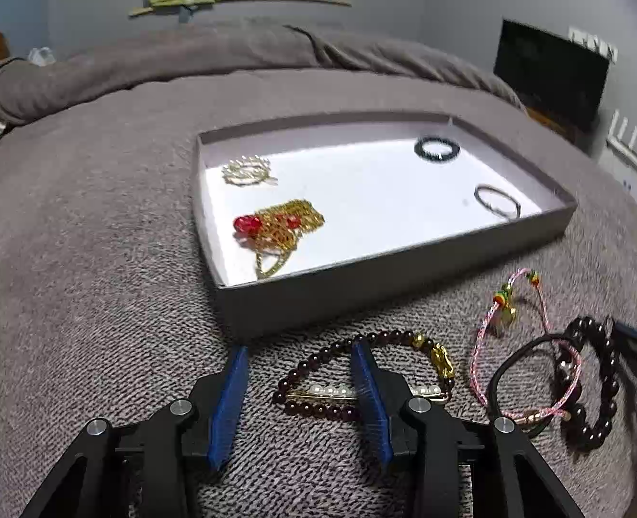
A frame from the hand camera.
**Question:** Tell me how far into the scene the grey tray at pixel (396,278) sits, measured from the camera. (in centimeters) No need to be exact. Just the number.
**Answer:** 13

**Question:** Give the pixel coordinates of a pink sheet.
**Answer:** not found

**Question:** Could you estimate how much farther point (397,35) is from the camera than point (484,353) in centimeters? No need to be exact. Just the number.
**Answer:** 177

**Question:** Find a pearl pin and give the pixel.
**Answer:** (329,391)

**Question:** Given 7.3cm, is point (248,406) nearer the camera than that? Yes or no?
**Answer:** no

